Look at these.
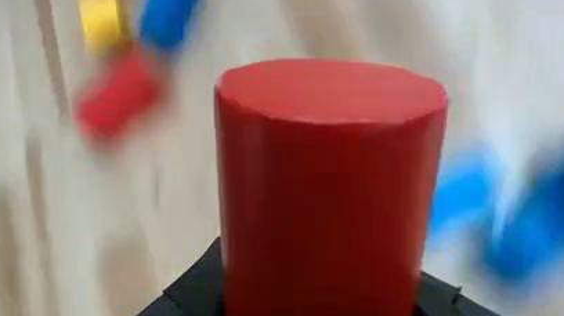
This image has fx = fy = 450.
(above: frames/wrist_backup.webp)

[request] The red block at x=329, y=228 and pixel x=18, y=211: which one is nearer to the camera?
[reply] the red block at x=329, y=228
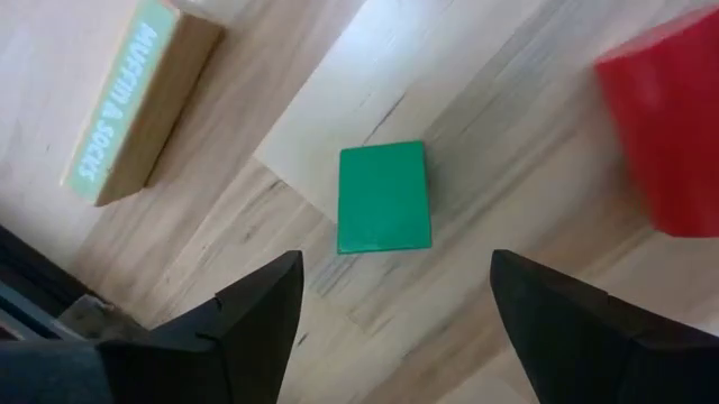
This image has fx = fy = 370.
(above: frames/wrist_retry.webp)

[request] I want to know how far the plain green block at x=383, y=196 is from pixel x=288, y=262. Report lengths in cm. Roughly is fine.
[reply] around 4 cm
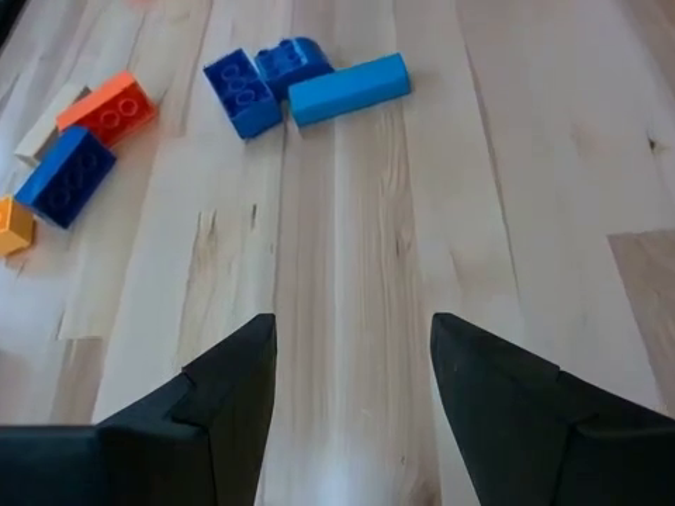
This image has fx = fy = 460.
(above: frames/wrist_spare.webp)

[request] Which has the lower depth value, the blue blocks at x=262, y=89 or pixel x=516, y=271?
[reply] pixel x=516, y=271
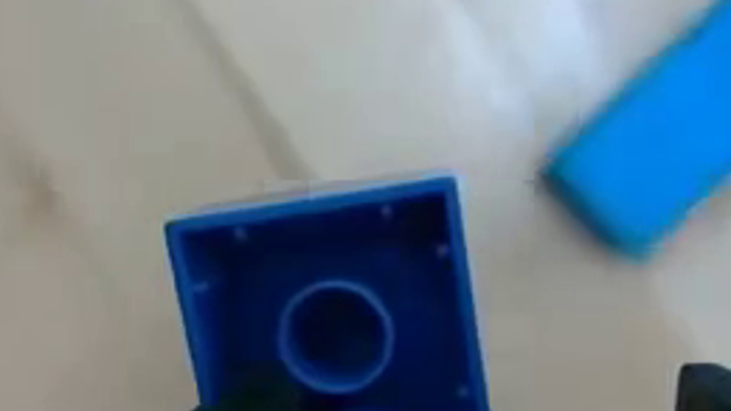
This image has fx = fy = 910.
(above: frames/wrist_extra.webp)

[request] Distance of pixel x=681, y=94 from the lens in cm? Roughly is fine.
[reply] around 17 cm
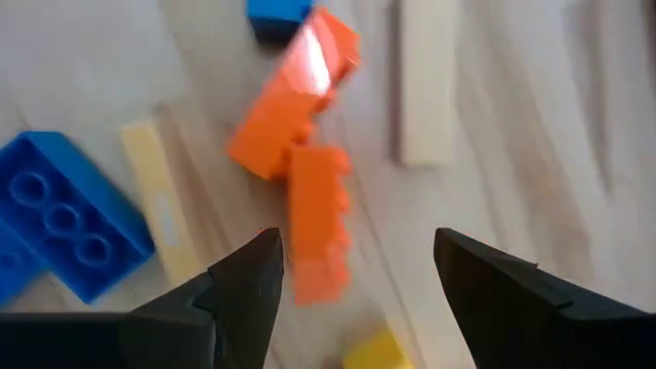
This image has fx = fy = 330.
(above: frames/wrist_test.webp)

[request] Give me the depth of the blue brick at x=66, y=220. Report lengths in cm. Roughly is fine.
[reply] around 13 cm
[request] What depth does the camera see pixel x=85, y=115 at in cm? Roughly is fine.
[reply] around 15 cm
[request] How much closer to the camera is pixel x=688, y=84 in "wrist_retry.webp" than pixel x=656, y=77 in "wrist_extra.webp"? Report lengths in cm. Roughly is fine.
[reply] 7 cm
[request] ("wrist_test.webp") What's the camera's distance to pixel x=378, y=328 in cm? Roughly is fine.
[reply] around 18 cm
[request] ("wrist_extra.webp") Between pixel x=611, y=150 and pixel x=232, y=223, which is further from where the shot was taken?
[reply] pixel x=611, y=150
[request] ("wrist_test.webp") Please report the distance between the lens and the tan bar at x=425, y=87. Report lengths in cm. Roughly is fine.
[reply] around 15 cm
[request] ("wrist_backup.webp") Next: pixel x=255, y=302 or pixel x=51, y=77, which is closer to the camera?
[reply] pixel x=255, y=302
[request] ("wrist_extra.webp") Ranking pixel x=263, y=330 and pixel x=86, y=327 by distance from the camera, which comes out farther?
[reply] pixel x=86, y=327
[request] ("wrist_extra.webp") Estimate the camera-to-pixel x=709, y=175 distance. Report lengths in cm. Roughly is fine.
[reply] around 16 cm
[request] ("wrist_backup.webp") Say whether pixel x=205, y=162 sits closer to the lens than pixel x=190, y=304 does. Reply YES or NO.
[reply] NO
